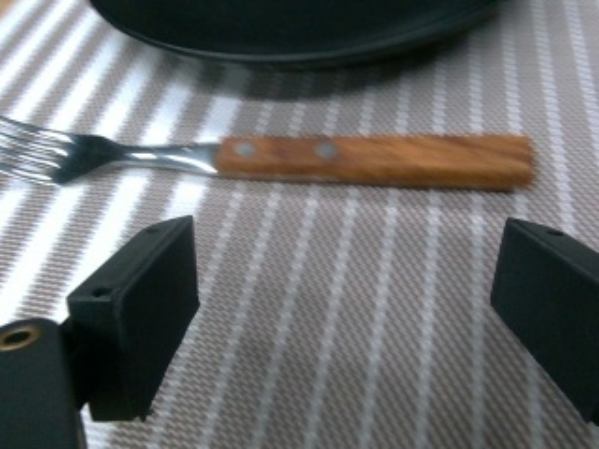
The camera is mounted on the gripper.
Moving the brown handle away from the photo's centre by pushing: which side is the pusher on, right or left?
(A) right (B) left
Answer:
B
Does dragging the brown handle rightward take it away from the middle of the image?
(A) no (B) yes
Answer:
B
